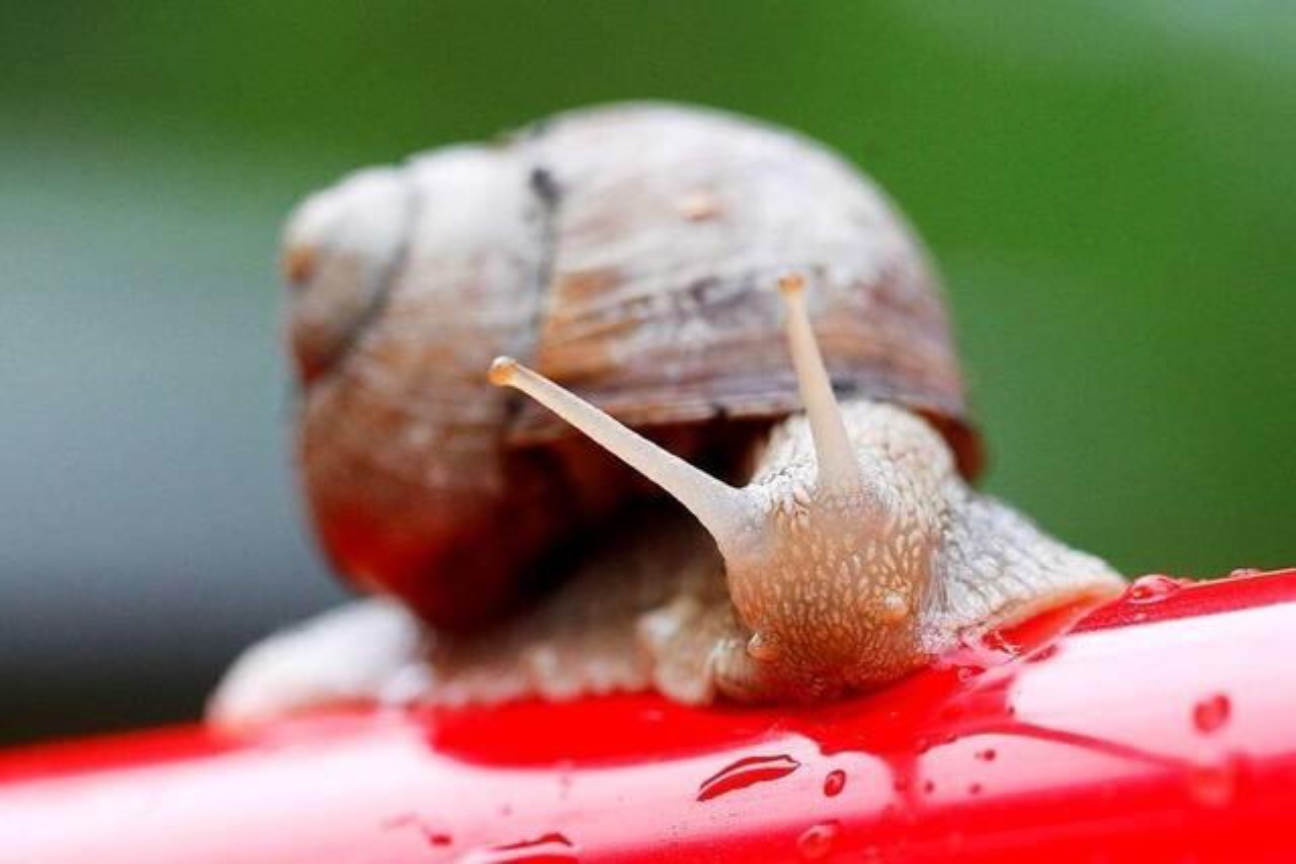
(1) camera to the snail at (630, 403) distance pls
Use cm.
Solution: Approximately 13.5 cm.
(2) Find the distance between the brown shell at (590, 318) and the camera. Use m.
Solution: Somewhere near 0.138 m.
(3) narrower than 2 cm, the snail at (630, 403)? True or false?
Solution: false
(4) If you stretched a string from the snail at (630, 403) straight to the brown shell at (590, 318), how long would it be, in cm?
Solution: Approximately 0.7 cm.
